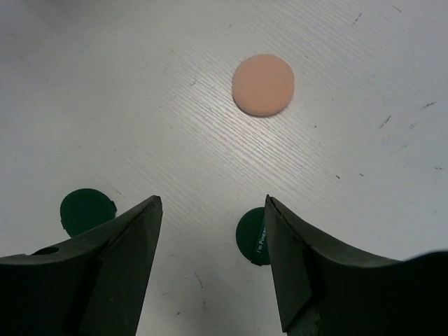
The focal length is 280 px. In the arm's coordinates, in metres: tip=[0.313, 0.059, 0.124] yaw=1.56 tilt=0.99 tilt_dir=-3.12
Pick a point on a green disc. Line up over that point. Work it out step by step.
Green disc: at (86, 208)
Where the gripper would land: (223, 202)
Offset right in the image ≈ -0.132 m
Offset up in the image ≈ -0.006 m
Image right, in the arm's axes = (cos(yaw), sin(yaw)) = (cos(1.56), sin(1.56)) = (0.011, 1.000)
Image up, in the arm's axes = (-sin(yaw), cos(yaw)) = (-1.000, 0.011)
Move = offset right × image right + offset up × image up = -0.132 × (0.011, 1.000) + (-0.006) × (-1.000, 0.011) = (0.005, -0.132) m
Target = tip + move = (0.313, 0.059) + (0.005, -0.132) = (0.318, -0.073) m
Length of the move = √(0.005² + (-0.132)²) = 0.132 m
Lined up before the move (within 0.02 m)? 0.132 ≥ 0.02, so no
